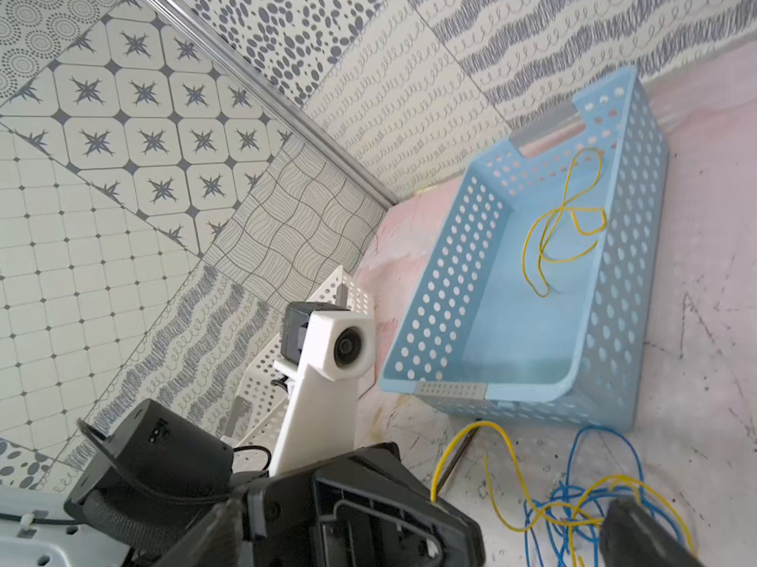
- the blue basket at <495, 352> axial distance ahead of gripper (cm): 28.3
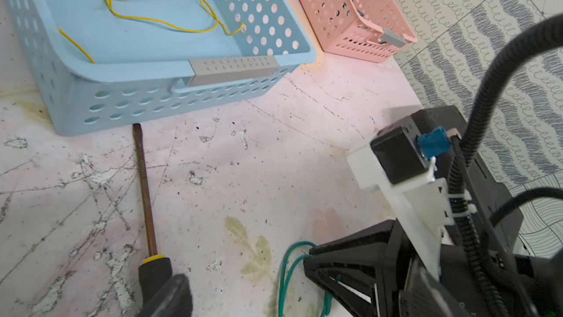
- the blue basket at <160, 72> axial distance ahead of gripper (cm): 10.0
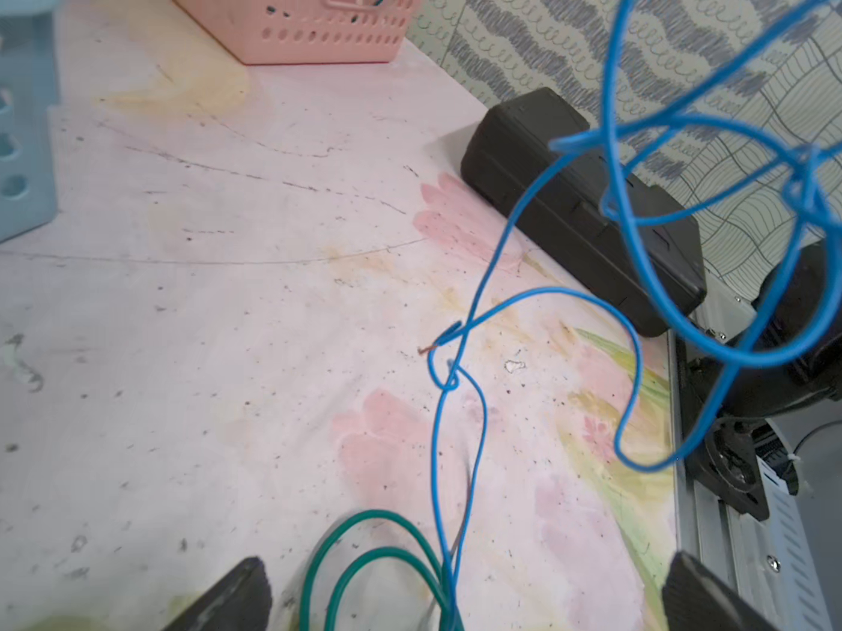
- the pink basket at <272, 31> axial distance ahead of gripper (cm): 28.4
